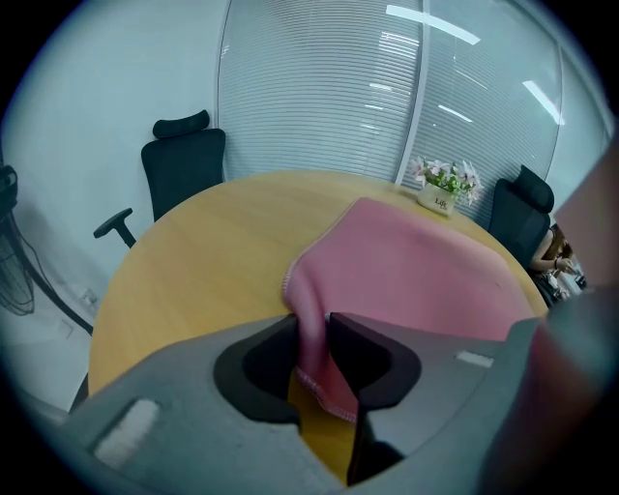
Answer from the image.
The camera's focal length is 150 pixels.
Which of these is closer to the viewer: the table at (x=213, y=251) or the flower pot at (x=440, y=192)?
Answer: table
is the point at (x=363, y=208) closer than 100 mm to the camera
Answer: No.
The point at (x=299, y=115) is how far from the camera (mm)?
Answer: 590
